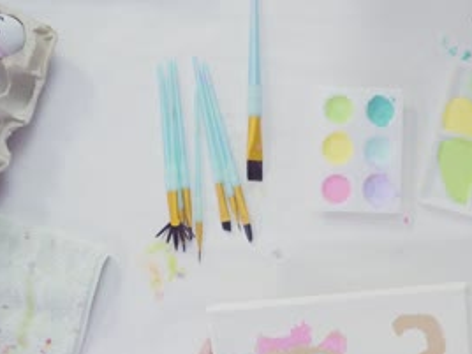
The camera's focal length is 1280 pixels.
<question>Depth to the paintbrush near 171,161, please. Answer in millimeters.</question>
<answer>about 1161 mm</answer>
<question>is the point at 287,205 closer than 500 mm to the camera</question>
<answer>no</answer>
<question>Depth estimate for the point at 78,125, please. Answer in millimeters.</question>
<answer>about 1168 mm</answer>
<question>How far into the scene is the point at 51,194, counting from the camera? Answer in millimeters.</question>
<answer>about 1167 mm</answer>
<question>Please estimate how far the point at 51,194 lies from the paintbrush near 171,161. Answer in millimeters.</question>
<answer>about 115 mm</answer>
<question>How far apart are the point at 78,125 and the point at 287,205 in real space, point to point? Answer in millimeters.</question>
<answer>about 204 mm</answer>
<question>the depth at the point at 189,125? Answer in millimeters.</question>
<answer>about 1174 mm</answer>
